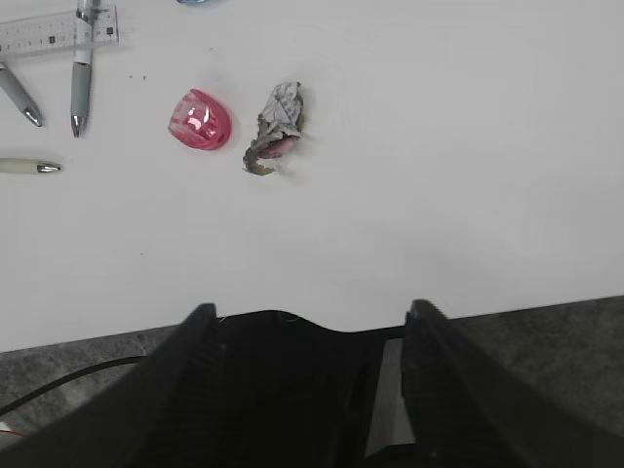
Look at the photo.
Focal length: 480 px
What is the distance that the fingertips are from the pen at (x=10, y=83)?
The distance separating the pen at (x=10, y=83) from the fingertips is 0.372 m.

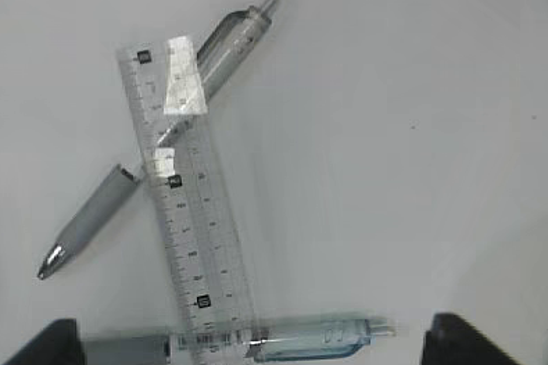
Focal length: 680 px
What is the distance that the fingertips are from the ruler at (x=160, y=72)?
The distance separating the ruler at (x=160, y=72) from the fingertips is 0.176 m.

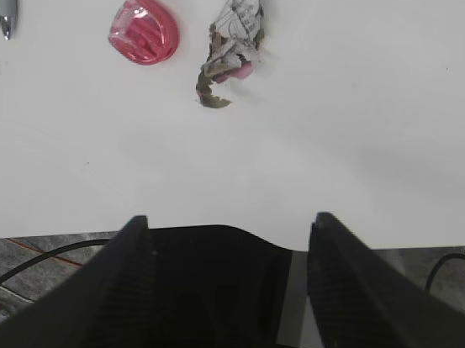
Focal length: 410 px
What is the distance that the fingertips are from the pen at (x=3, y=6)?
The distance separating the pen at (x=3, y=6) from the fingertips is 0.247 m.

